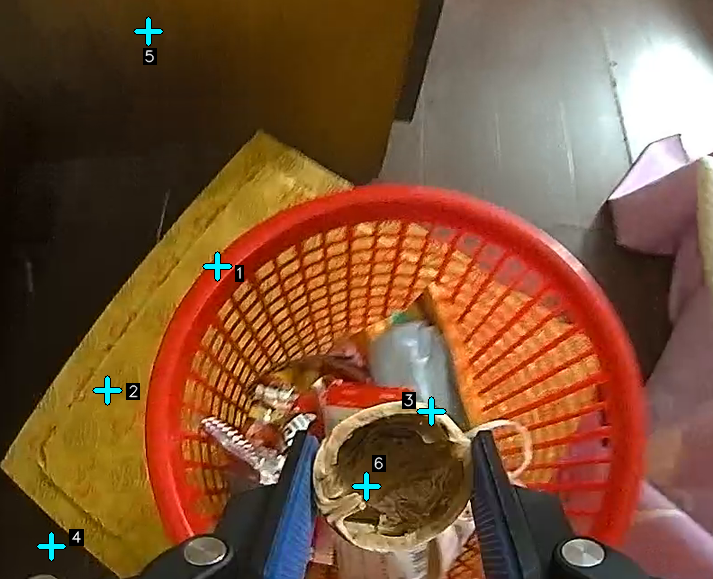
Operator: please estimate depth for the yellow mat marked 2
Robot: about 391mm
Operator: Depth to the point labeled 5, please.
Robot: about 437mm
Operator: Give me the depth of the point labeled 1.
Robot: about 239mm
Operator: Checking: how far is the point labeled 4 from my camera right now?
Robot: about 483mm
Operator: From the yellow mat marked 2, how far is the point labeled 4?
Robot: about 256mm
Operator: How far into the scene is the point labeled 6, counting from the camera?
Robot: about 119mm
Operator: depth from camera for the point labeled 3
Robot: about 117mm
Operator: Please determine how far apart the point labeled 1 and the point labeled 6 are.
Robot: about 146mm
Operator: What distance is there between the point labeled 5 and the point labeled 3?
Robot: about 460mm
